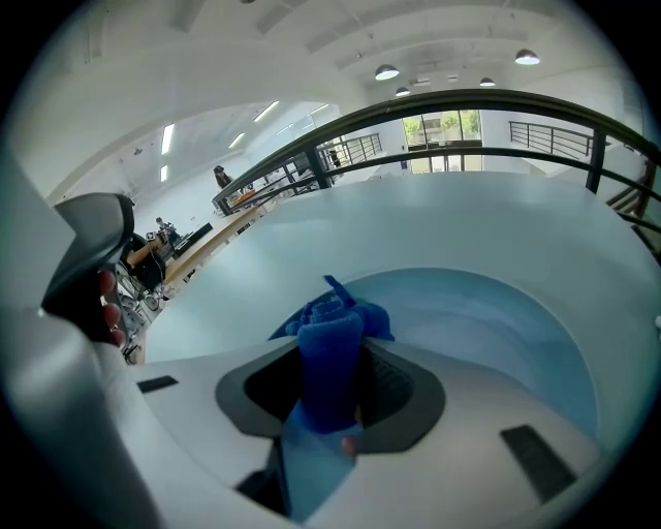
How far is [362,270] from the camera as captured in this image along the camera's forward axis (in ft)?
0.659

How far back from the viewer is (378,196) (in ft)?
1.242

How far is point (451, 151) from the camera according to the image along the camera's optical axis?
1.507 feet

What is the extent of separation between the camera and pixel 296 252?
0.295m

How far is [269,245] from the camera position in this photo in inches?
14.69

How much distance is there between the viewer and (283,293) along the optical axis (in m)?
0.217

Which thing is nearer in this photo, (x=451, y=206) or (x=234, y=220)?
(x=451, y=206)

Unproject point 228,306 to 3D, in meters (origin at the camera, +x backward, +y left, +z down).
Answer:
(-0.236, 0.178, 0.083)

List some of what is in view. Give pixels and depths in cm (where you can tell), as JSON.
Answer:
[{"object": "cloth", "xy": [337, 314], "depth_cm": 9.1}, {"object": "plate", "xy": [486, 310]}]

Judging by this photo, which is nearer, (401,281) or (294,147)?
(401,281)

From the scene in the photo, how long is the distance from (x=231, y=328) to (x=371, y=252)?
0.233 metres

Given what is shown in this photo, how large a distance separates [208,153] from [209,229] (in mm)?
6253

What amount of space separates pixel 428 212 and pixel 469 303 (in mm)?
204

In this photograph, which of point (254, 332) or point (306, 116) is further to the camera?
point (306, 116)

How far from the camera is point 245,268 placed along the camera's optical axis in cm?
32.5

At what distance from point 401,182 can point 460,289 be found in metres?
0.408

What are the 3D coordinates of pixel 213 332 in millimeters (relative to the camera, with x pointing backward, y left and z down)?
(-198, 186, 117)

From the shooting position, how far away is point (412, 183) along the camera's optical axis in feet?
1.250
